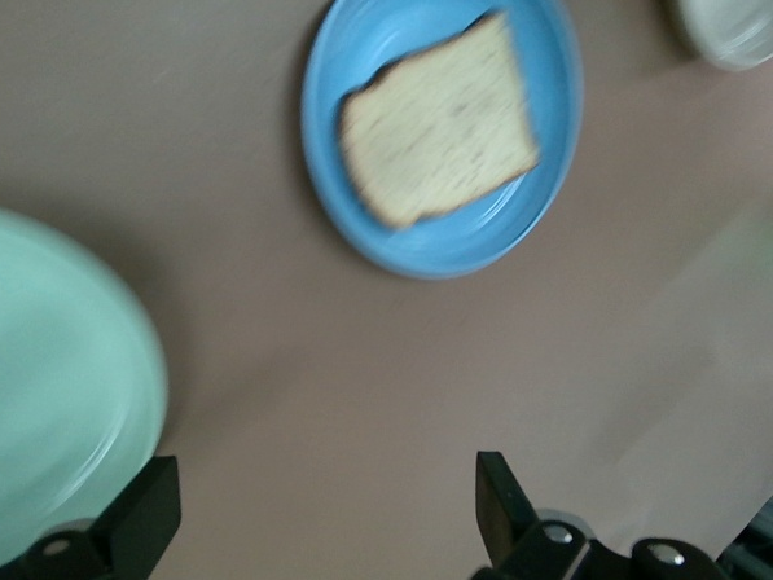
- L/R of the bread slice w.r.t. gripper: right
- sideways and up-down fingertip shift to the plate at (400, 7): right by 0.032 m / up by 0.208 m
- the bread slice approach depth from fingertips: 0.150 m
